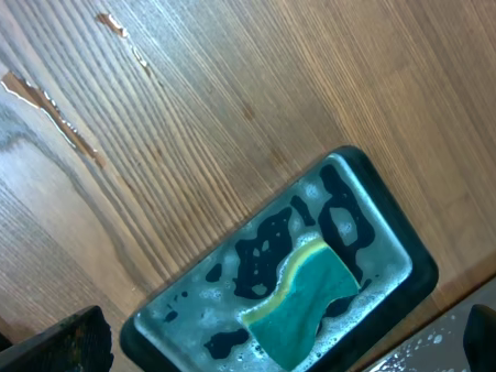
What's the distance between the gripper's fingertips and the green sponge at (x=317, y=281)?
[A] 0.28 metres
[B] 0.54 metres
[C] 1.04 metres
A
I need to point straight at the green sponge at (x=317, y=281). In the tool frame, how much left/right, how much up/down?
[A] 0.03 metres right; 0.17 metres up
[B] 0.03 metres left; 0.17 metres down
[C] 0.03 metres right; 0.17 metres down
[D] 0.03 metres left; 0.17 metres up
C
